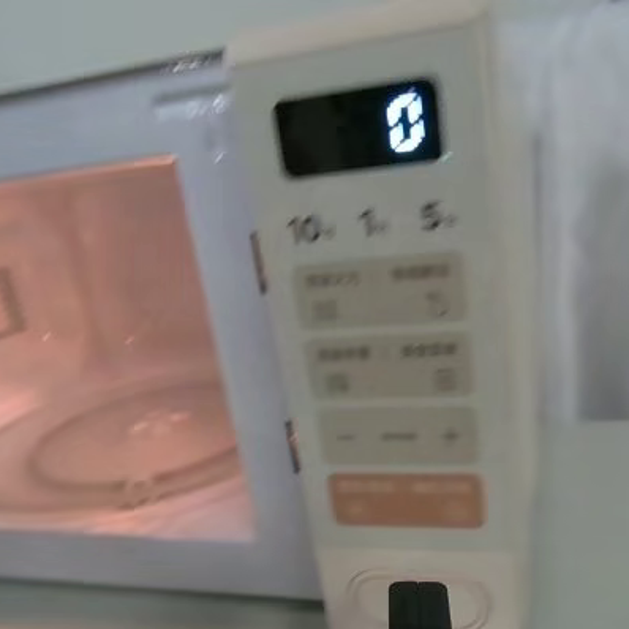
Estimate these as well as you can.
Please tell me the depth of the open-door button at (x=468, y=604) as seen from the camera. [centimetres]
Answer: ~24.2 centimetres
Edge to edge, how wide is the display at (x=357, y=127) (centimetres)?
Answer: ~2.3 centimetres
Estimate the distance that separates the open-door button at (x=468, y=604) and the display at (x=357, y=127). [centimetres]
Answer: ~17.8 centimetres
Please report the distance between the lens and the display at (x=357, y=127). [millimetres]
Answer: ~189 millimetres
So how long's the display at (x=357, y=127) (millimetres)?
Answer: ~50 millimetres
